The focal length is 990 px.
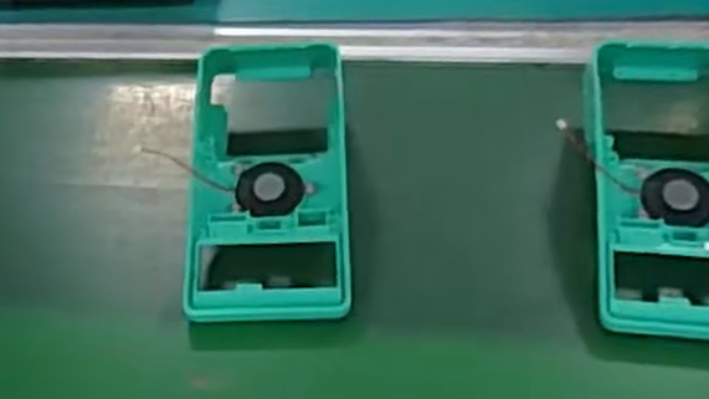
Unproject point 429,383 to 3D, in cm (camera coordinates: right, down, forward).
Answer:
(3.4, 8.6, 47.2)

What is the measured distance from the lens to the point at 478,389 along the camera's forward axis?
0.48 meters

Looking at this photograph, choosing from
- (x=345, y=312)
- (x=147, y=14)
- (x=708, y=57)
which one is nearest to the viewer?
(x=345, y=312)

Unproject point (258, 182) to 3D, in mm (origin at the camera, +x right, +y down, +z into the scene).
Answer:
(-50, -9, 516)

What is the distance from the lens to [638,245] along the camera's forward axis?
1.585 ft

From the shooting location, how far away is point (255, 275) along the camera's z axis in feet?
1.64

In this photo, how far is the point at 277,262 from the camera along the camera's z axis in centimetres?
49.9

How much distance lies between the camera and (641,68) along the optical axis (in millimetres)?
577

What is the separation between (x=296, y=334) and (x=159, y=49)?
0.923 ft

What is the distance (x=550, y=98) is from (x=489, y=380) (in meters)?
0.23

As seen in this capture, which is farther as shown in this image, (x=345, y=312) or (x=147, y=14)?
(x=147, y=14)

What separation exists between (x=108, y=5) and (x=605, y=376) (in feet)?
1.41

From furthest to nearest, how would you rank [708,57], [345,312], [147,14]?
[147,14], [708,57], [345,312]

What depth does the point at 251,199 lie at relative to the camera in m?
0.51

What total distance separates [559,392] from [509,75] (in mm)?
232

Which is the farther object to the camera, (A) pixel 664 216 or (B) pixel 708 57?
(B) pixel 708 57

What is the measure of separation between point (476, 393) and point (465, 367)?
0.01 metres

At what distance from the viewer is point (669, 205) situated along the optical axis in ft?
1.64

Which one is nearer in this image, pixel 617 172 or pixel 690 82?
pixel 617 172

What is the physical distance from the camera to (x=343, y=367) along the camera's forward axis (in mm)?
461

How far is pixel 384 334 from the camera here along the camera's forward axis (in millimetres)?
470

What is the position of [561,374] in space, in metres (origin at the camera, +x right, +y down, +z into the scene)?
(0.096, 0.081, 0.478)

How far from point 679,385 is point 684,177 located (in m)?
0.10
